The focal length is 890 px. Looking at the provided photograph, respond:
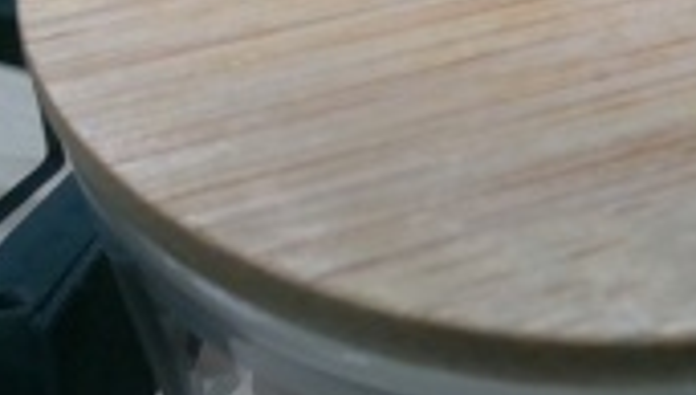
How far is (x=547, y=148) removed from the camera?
0.171 feet

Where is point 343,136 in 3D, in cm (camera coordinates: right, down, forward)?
(0.0, -0.4, 5.3)

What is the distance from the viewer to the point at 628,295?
0.046 m

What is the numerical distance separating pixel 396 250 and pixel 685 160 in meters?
0.018

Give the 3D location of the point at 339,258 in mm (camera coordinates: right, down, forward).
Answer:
(0, 3, 48)

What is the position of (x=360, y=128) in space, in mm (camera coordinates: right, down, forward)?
(1, -4, 54)

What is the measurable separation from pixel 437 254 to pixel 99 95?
0.077ft

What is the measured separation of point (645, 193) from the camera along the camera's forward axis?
5.0cm

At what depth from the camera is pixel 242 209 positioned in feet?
0.164

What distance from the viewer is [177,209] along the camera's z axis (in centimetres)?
5.0

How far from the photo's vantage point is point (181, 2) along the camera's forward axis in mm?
61

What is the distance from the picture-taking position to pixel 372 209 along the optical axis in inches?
1.96

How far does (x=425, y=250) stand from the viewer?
4.8 centimetres

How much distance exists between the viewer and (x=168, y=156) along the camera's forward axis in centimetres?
5.2

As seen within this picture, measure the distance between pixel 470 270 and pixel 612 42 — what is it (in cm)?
2.1
